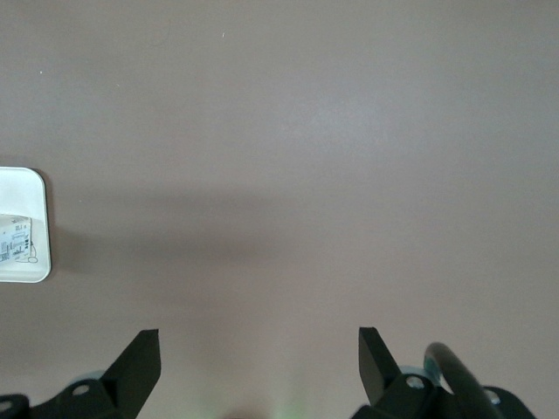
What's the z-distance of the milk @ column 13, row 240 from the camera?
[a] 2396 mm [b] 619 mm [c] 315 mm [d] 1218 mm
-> b
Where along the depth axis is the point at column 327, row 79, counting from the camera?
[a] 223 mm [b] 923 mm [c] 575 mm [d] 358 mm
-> c
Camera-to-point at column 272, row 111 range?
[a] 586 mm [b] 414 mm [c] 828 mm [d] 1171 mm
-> a
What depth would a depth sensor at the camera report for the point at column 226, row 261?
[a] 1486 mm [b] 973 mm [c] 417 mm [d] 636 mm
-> d
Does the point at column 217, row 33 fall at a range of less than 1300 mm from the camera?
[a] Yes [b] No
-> a
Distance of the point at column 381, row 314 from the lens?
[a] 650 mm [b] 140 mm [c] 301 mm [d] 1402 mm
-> a
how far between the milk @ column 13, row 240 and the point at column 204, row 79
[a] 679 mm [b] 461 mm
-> b
